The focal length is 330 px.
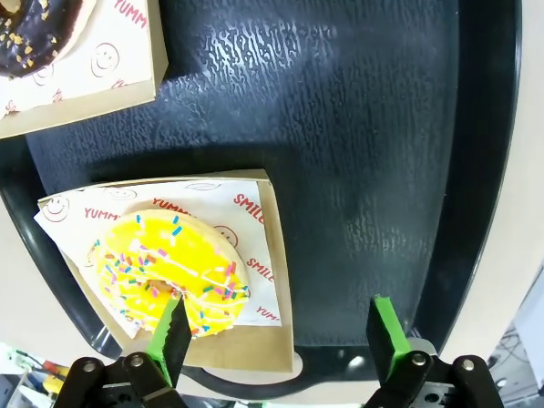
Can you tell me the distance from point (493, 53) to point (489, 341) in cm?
25.0

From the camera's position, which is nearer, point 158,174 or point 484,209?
point 484,209

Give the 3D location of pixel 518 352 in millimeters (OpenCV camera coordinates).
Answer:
(1665, 985, 1617)

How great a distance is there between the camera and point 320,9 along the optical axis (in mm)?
123

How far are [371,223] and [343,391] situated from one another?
0.195 meters

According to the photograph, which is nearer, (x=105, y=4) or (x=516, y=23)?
(x=516, y=23)

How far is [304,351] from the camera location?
0.241 m

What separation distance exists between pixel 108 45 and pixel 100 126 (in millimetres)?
49

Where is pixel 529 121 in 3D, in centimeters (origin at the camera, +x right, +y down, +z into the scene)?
(14.0, -4.6, 13.7)

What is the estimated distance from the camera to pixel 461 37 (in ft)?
0.390

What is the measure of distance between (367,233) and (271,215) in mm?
63

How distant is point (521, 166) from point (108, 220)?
0.229m

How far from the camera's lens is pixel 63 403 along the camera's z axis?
2.72 inches

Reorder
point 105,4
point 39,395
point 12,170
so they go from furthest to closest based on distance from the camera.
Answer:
point 39,395, point 12,170, point 105,4

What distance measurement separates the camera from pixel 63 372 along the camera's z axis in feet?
2.164

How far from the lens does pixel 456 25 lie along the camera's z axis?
0.383 feet

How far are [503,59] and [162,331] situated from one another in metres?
0.177

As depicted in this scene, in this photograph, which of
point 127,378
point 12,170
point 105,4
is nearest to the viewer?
point 127,378

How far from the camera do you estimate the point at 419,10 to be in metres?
0.117

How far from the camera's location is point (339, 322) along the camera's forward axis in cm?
22.3

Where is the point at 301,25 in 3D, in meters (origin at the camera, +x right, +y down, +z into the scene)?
(0.013, -0.077, 0.128)

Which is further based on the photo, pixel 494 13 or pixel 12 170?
pixel 12 170

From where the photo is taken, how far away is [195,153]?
16.5 cm
